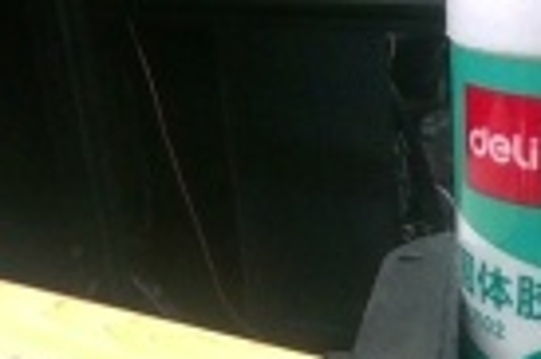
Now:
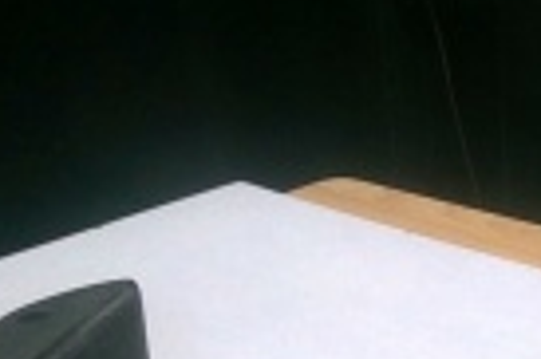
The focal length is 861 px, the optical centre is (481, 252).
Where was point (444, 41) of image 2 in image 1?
[154, 69]
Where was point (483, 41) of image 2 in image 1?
[200, 68]
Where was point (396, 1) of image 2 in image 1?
[87, 22]
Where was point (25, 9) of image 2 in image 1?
out of view
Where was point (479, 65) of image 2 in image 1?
[198, 96]
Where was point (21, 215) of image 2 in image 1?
out of view
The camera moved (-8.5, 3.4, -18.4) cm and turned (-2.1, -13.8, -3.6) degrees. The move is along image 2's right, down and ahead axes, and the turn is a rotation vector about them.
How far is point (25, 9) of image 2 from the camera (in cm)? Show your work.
Same point in image 1: out of view, so can't triangulate
Estimated depth ≈ 113.0 cm
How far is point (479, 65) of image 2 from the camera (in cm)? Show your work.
Same point in image 1: (198, 96)
Lens distortion: small
With the camera's turn undone = (198, 96) rotated by (2.1, 13.8, 3.6) degrees = (424, 61)
Disparity in x = 424 − 479 = -55 px
Pixels from centre = 424 − 481 = -57 px
Depth = (focal length × move right − pixels from centre × move ahead) / disparity = (861 × (-8.5) − (-57) × (-18.4)) / (-55) = (-7318.5 − 1048.8) / (-55) = -8367.3 / (-55) = 152.1 cm
